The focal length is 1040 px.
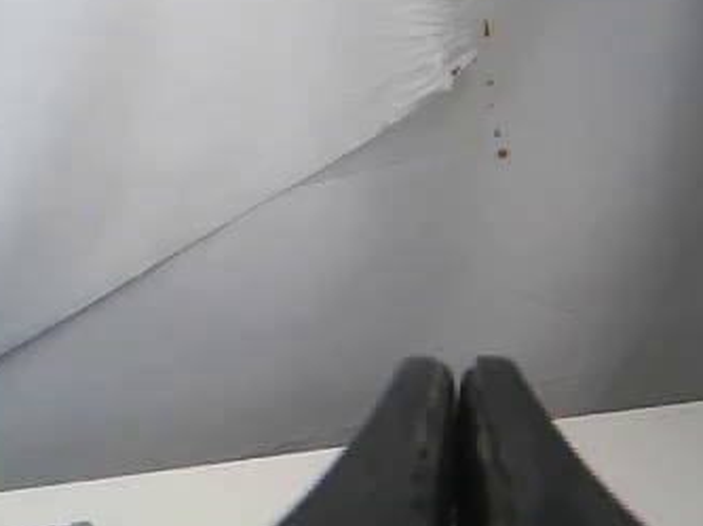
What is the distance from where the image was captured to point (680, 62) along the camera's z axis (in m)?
0.93

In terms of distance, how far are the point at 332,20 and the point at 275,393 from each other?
0.35 m

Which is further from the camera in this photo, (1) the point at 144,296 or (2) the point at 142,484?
(1) the point at 144,296

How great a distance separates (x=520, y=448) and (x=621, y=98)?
2.927 feet

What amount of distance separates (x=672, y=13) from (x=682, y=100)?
0.08 meters

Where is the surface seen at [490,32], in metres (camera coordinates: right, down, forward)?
(0.126, -0.209, 0.928)

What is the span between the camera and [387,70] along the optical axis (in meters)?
0.92

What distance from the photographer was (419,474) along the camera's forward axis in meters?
0.09

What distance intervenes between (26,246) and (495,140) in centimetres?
43.4

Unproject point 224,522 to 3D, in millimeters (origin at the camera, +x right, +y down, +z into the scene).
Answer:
(-74, 154, 643)

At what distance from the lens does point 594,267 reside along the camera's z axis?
97.1 centimetres

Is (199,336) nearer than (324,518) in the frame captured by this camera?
No

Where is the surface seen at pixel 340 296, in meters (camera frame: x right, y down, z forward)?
(-0.010, 0.032, 0.985)

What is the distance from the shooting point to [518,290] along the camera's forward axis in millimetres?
979

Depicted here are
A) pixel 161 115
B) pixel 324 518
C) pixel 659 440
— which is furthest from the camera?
pixel 161 115

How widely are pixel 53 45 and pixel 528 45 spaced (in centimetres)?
41.9

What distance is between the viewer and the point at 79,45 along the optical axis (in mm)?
923

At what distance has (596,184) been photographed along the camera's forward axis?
3.136 ft

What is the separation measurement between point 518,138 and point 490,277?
13.4 centimetres

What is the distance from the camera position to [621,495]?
60.2cm

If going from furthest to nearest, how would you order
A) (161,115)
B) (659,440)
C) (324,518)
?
(161,115) > (659,440) > (324,518)

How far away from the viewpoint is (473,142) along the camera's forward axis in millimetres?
952
